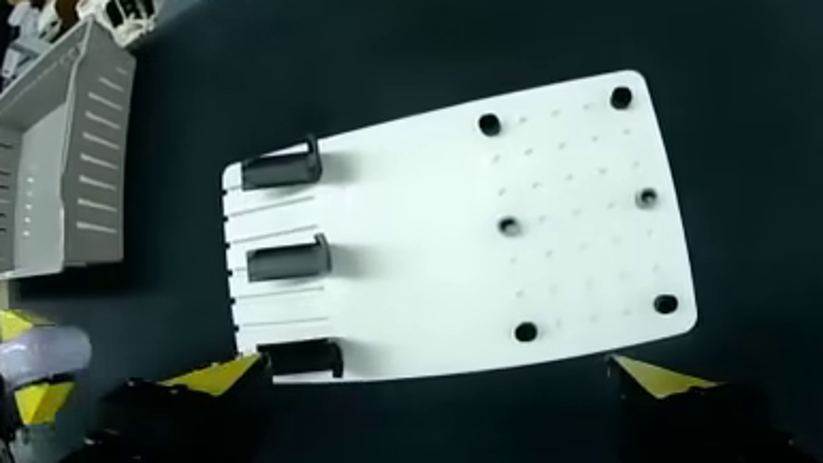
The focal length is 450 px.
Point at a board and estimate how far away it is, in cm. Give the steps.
Position in the image: (476, 227)
Edges: (425, 113), (477, 370)
Size in pixels = sqrt((477 - 425)^2 + (370 - 113)^2) = 262 px
True size: about 15.9 cm
Depth = focal length * true size / size in pixels = 450 * 15.9 / 262 = 27.3 cm
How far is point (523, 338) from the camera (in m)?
0.236
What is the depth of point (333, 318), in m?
0.273
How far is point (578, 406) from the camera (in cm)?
23.5
